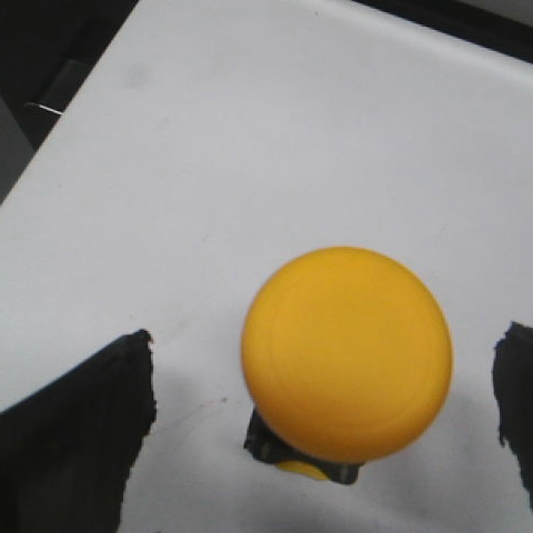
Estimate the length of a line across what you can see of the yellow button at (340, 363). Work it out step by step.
Real size ~ 3.8 cm
Opposite edges: (241, 341), (449, 388)
Size in the image = sqrt((449 - 241)**2 + (388 - 341)**2) = 213 px
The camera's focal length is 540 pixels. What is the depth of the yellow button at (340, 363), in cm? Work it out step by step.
Depth = focal length * real size / size in the image = 540 * 3.8 / 213 = 9.6 cm
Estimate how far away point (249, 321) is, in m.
0.098
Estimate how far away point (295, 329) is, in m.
0.097
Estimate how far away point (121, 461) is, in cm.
9.7
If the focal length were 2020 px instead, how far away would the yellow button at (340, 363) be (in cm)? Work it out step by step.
Depth = focal length * real size / size in the image = 2020 * 3.8 / 213 = 36.0 cm
